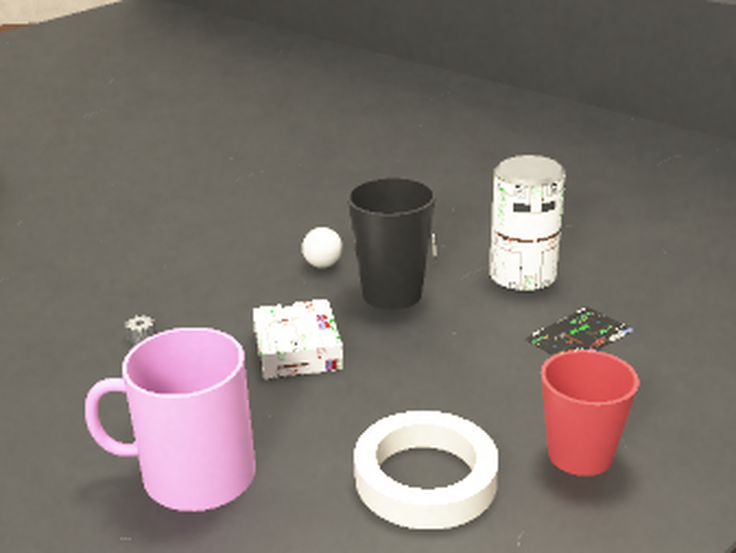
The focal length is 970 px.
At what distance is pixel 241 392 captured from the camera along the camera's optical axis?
2.321 ft

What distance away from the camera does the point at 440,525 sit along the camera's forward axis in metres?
0.705

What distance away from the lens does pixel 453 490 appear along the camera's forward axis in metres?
0.707

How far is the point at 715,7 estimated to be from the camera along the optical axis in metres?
1.253

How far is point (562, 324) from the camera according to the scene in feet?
3.071

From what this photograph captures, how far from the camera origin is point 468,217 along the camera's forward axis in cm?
113.7

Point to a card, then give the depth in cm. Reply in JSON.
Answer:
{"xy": [579, 333], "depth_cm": 92.3}

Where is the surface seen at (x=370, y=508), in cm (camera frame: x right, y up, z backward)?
(0.1, -17.3, -72.5)

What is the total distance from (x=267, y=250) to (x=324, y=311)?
0.192 metres

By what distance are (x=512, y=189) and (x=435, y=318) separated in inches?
5.60

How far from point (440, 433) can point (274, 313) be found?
0.718ft

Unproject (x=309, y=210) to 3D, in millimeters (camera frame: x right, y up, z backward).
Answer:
(-71, 79, -1164)

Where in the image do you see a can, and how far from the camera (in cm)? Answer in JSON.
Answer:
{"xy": [527, 221], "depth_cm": 94.7}

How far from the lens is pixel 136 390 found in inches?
26.73

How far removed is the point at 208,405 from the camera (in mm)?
681
